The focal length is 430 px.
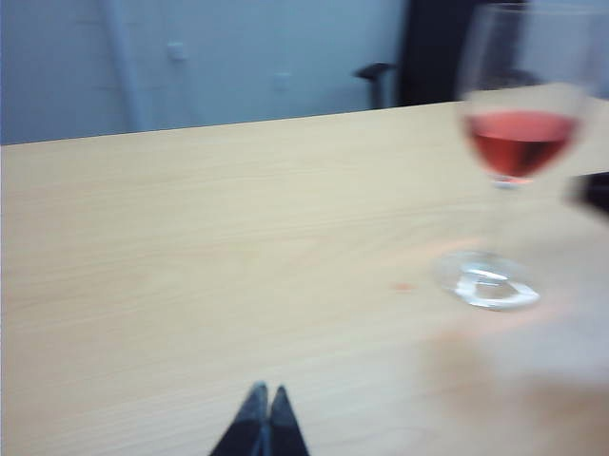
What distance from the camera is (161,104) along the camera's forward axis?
5.622 feet

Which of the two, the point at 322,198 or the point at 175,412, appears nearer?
the point at 175,412

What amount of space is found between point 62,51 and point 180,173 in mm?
1331

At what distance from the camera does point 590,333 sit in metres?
0.306

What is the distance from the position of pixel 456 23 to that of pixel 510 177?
156.8 cm

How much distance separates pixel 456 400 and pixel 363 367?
0.058 metres

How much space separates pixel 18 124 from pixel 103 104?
0.304m

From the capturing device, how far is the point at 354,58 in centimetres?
186.4

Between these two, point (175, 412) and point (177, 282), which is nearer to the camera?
point (175, 412)

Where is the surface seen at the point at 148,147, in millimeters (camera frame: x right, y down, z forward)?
(-230, -115, 608)

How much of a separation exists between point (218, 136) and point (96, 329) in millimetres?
399

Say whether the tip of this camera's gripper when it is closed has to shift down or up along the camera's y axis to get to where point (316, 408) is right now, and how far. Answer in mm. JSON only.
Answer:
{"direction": "down", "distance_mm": 68}

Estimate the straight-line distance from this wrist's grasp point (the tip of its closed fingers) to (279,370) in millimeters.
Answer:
192

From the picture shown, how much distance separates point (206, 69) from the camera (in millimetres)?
1701

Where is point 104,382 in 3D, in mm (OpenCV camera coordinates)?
(-130, 95, 270)

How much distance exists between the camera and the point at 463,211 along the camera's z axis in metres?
0.457

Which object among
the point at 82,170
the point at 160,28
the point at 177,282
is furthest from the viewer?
the point at 160,28

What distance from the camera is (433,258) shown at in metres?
0.383

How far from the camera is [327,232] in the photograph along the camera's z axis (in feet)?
1.378

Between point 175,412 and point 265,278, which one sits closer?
point 175,412

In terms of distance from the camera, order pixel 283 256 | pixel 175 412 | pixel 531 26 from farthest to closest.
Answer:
pixel 283 256, pixel 175 412, pixel 531 26

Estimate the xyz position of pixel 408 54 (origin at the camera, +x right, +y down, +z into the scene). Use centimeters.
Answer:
(38.6, -70.3, 174.3)

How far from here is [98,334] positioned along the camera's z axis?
304 millimetres

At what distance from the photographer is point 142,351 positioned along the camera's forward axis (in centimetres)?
29.1

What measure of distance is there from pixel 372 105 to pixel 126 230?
4.929 ft

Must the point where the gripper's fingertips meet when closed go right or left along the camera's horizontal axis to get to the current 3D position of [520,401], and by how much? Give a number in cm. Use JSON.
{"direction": "right", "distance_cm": 13.4}

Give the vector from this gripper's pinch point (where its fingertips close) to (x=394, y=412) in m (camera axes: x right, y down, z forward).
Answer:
(0.057, 0.069, 0.158)
